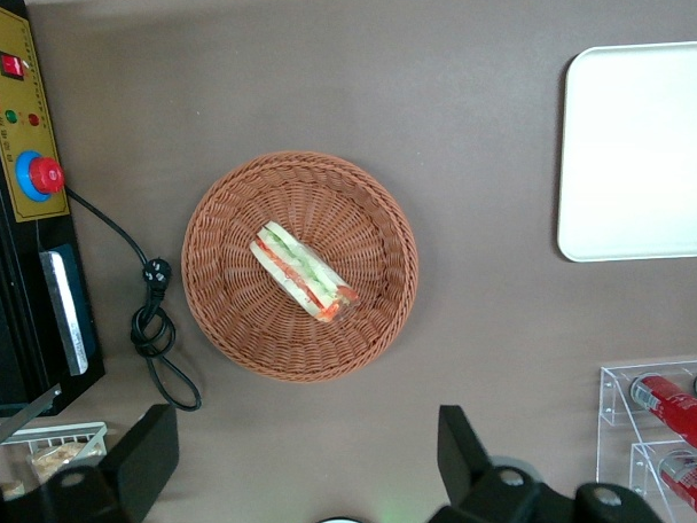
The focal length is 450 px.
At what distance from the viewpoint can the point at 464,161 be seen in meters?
0.575

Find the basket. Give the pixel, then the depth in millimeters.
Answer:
[227,321], 586 millimeters

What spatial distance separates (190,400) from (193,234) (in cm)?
26.4

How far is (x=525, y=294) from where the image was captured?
61.2 centimetres

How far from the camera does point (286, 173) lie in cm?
54.3

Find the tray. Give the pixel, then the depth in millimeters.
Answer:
[641, 147], 569 millimeters

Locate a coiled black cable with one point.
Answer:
(151,330)

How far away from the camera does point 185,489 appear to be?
677mm

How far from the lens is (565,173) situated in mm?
575

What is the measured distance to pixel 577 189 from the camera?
0.580 m

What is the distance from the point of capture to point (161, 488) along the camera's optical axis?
130 millimetres

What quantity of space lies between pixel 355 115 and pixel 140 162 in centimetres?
28.5

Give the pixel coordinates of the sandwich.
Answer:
(303, 272)

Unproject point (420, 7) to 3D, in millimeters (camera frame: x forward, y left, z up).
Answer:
(538, -86, 305)

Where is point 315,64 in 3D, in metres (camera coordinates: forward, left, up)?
(0.551, 0.041, 0.243)

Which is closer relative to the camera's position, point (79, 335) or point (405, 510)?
point (79, 335)

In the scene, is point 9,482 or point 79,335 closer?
point 79,335

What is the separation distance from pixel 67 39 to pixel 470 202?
54.4 centimetres

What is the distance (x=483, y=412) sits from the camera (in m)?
0.650

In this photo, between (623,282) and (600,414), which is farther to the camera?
(600,414)

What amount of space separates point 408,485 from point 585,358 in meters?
0.323
